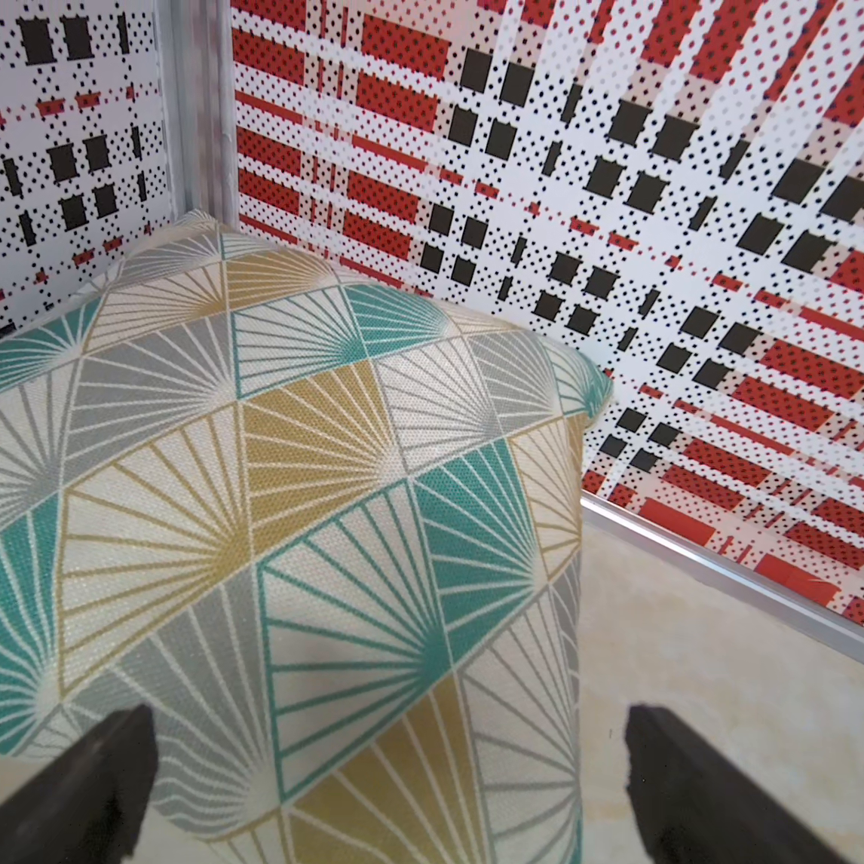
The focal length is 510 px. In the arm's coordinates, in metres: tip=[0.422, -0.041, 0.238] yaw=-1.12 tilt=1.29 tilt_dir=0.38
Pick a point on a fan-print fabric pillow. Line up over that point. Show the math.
Fan-print fabric pillow: at (229, 504)
Going straight down, the gripper lands at: (317, 856)
Error right in the picture ~ -0.048 m
Error up in the picture ~ 0.096 m
Picture right, in the arm's axes = (cos(yaw), sin(yaw)) = (cos(-1.12), sin(-1.12)) = (0.436, -0.900)
Picture up, in the arm's axes = (-sin(yaw), cos(yaw)) = (0.900, 0.436)
Move = error right * picture right + error up * picture up = -0.048 * (0.436, -0.900) + 0.096 * (0.900, 0.436) = (0.065, 0.085) m
Target = tip + move = (0.422, -0.041) + (0.065, 0.085) = (0.487, 0.044) m
Length of the move = sqrt(0.065**2 + 0.085**2) = 0.107 m
Already lined up (within 0.02 m)? 0.107 >= 0.02, so no
